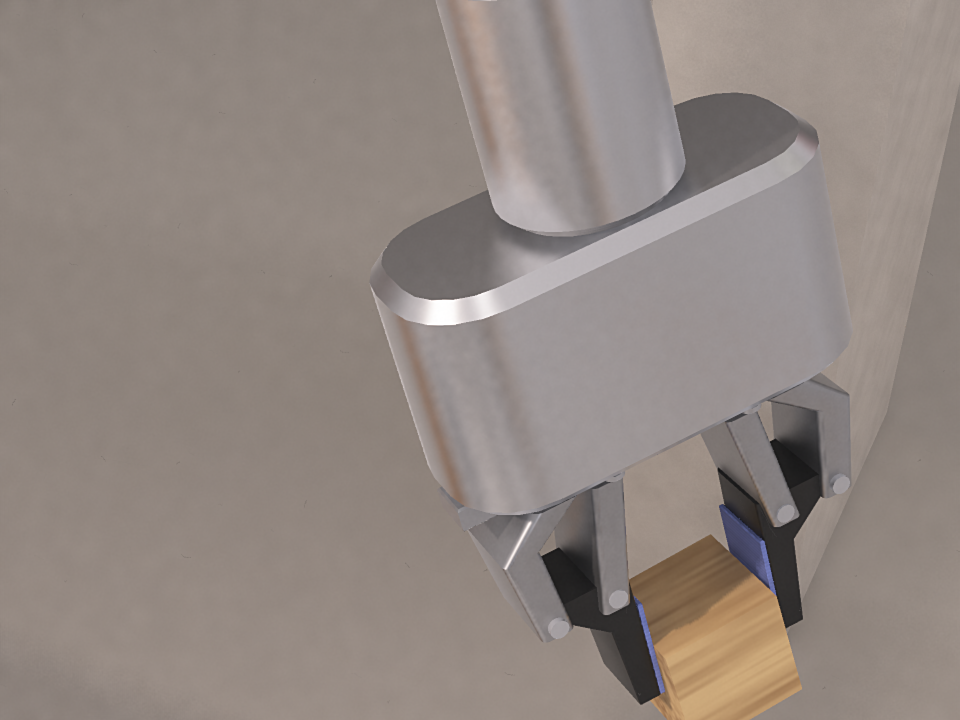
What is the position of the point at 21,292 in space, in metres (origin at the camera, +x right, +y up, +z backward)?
(-0.451, 0.066, -2.089)

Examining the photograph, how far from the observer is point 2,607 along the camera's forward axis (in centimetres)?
177.4

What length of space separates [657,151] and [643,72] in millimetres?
17

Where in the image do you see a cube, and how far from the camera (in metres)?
(715, 636), 0.484 metres

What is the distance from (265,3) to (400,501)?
0.854m

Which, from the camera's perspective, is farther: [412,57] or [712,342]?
[412,57]

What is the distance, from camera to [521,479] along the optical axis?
43.4 cm

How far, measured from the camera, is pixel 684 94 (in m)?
1.489

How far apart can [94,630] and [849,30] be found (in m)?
0.799

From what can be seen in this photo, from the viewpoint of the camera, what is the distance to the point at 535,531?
1.488 feet

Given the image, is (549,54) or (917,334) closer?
(549,54)

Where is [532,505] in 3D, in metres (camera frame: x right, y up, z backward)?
(0.011, -0.030, -0.438)

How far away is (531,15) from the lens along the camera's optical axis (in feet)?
1.294

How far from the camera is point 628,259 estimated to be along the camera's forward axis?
0.421 metres

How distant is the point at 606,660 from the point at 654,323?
10.5 cm

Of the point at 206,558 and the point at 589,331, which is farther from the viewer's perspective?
the point at 206,558

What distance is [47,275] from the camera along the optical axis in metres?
2.111

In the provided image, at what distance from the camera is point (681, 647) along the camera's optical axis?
48.1 centimetres
